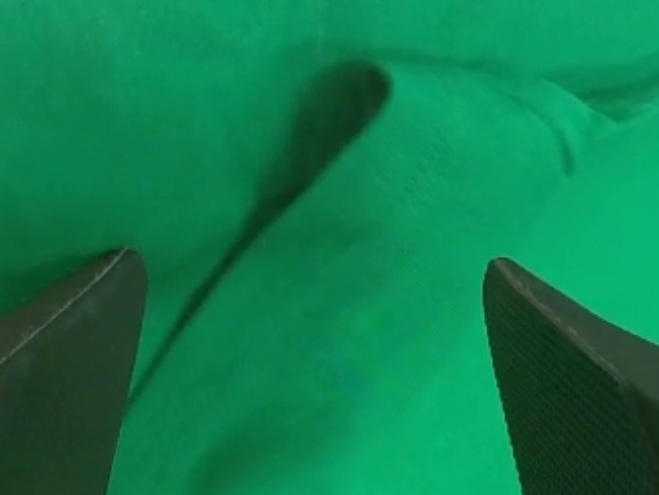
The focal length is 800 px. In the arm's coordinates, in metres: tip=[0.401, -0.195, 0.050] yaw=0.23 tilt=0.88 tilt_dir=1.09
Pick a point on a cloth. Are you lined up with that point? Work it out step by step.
Cloth: pixel (351, 98)
Where the gripper would land if lowered straight down: (248, 243)
Error right in the image ≈ 0.029 m
Error up in the image ≈ 0.027 m
Image right, in the arm's axes = (cos(yaw), sin(yaw)) = (cos(0.23), sin(0.23)) = (0.974, 0.228)
Image up, in the arm's axes = (-sin(yaw), cos(yaw)) = (-0.228, 0.974)
Move = error right × image right + error up × image up = 0.029 × (0.974, 0.228) + 0.027 × (-0.228, 0.974) = (0.022, 0.033) m
New position = tip + move = (0.401, -0.195) + (0.022, 0.033) = (0.423, -0.162) m
Length of the move = √(0.022² + 0.033²) = 0.040 m
Lined up (within 0.02 m)? 0.040 ≥ 0.02, so no
